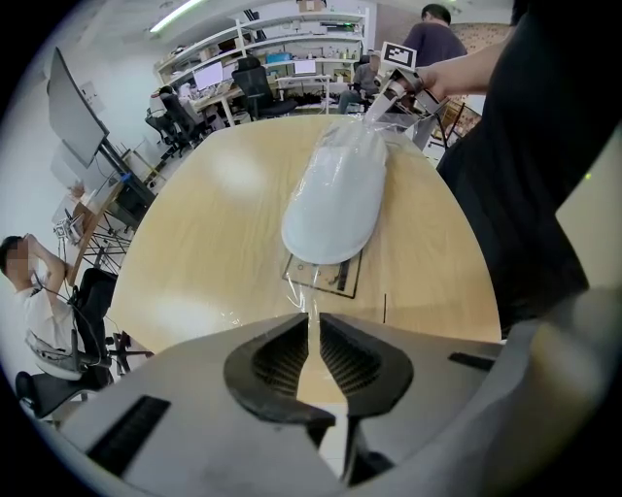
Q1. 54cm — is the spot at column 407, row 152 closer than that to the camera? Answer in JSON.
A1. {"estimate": true}

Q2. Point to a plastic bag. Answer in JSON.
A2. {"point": [302, 284]}

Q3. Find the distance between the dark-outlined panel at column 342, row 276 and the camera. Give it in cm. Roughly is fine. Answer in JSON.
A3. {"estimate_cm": 15}

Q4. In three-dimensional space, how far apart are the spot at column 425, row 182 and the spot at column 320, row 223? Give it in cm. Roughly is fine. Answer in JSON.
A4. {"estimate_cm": 22}

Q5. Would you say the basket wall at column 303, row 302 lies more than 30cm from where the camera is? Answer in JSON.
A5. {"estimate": null}

